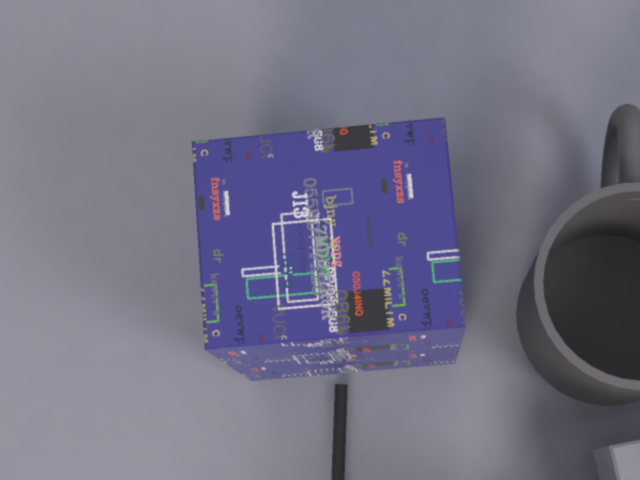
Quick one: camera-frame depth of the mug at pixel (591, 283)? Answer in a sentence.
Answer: I'd say 52.0 centimetres.
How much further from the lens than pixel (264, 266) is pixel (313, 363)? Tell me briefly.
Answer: About 6.4 centimetres further away.
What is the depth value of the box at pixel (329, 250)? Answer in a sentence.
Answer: Its depth is about 41.3 centimetres.
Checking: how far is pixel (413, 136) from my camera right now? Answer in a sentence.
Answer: The camera is 41.7 centimetres from pixel (413, 136).
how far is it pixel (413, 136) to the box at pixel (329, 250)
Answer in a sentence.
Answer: The distance is about 4.4 centimetres.
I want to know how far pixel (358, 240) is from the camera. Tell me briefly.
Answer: 41.3 centimetres, roughly.
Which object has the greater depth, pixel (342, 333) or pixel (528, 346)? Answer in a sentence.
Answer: My answer is pixel (528, 346).
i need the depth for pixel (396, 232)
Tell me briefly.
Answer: Maybe 41.2 centimetres.
